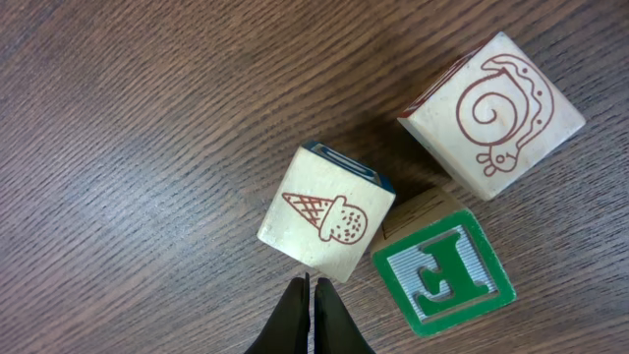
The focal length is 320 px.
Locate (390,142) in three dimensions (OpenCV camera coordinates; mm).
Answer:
(28, -12, 112)

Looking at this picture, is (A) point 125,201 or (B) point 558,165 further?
(A) point 125,201

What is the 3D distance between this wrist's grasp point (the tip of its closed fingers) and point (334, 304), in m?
0.02

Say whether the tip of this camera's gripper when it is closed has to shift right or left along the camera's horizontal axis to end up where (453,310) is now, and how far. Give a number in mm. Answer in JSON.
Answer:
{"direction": "right", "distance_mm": 40}

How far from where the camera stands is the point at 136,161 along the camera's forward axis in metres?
0.13

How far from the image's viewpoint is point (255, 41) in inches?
4.44

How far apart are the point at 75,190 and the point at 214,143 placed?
0.225 ft

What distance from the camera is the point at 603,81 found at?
0.324ft

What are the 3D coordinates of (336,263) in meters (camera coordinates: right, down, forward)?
(0.007, 0.025, 0.091)

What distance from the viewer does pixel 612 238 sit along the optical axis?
106mm

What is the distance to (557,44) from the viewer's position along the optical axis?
0.10 metres

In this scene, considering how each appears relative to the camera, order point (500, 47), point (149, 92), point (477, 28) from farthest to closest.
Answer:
1. point (149, 92)
2. point (477, 28)
3. point (500, 47)

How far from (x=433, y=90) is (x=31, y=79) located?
0.507ft

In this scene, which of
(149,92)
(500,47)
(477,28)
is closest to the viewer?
(500,47)

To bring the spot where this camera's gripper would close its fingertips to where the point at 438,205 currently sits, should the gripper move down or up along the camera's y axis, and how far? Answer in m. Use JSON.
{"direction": "up", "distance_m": 0.026}

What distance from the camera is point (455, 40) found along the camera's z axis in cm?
10.3

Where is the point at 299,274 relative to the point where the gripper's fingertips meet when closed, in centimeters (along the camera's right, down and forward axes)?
(-0.5, 0.4, 3.1)

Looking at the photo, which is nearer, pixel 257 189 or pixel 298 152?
pixel 298 152

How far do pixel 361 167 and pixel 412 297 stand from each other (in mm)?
42

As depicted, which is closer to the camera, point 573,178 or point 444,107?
point 444,107

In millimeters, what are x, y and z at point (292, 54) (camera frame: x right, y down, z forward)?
(-7, -43, 112)

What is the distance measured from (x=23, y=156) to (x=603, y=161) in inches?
8.76

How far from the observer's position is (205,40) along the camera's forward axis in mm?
115

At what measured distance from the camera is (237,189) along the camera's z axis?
0.406ft

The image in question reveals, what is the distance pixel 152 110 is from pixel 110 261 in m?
0.07

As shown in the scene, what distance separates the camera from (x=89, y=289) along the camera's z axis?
0.471ft
